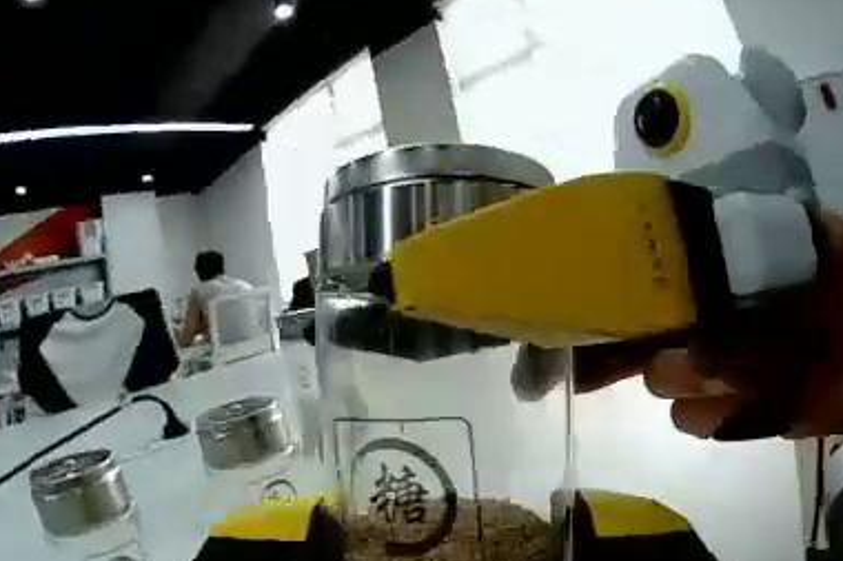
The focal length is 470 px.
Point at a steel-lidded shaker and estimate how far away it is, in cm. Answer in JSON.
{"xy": [447, 453], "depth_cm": 8.1}
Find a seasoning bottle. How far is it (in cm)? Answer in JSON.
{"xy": [80, 497], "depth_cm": 11.4}
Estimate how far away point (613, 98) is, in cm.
224.6
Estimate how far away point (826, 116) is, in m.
1.482
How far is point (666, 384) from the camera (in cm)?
14.3
